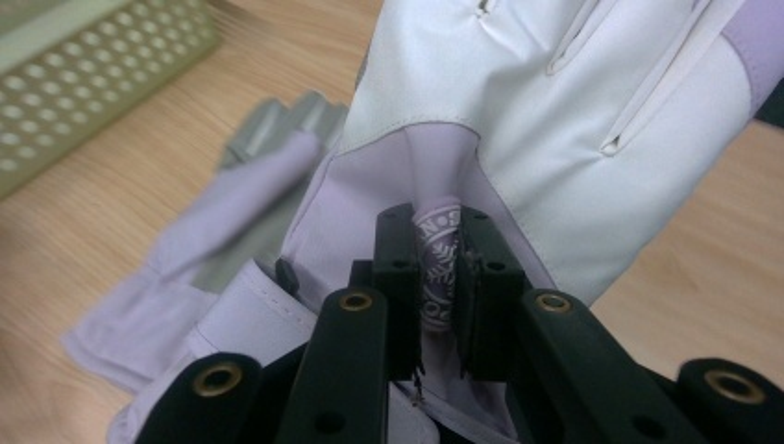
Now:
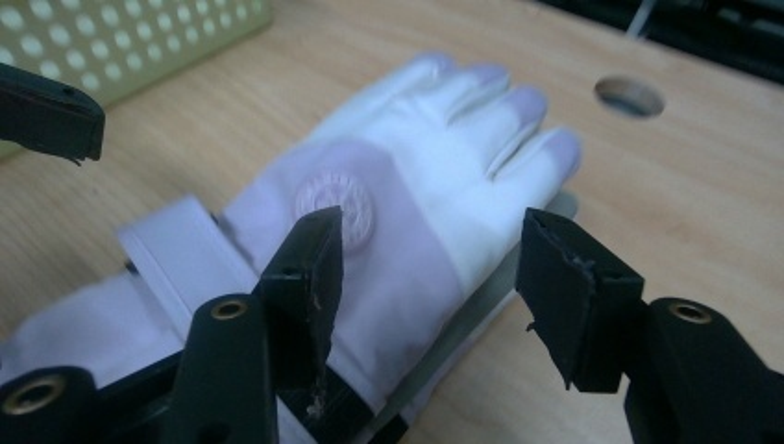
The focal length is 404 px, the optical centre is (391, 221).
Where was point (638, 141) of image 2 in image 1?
hidden
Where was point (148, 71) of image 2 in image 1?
[123, 101]
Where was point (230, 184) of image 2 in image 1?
[196, 191]
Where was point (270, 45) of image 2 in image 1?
[220, 65]
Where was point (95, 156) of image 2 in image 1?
moved
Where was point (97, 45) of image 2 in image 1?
[80, 90]
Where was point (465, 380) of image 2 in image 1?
hidden
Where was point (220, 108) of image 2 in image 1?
[184, 128]
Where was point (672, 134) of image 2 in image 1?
hidden
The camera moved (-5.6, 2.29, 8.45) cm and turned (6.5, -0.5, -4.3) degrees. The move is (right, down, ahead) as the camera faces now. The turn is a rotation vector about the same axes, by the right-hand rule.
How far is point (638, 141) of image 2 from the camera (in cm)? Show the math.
Match in image 1: hidden, so can't triangulate
Depth by eye ≈ 26.8 cm
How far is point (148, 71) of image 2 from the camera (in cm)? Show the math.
Match in image 1: (123, 101)
Lens distortion: small
Corrected for the turn = (123, 101) rotated by (-6.5, 0.5, 4.3) degrees = (143, 131)
Shift in y = 131 - 71 = 60 px
Pixels from centre = 131 - 221 = -90 px
Depth = (focal length × move down - pixels from centre × move ahead) / shift = (404 × 2.29 - (-90) × 8.45) / 60 = (925.16 - (-760.5)) / 60 = 1685.66 / 60 = 28.1 cm
